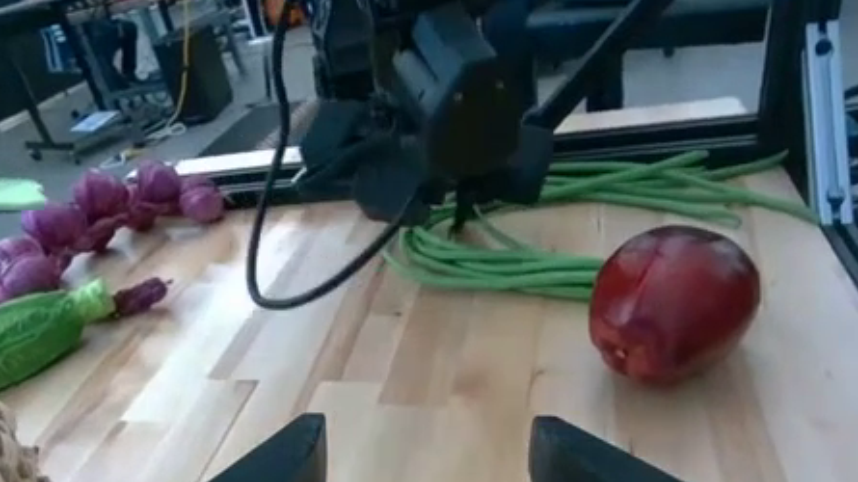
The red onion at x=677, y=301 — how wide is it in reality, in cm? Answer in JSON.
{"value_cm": 8.8}

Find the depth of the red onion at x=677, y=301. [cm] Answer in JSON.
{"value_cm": 30.4}

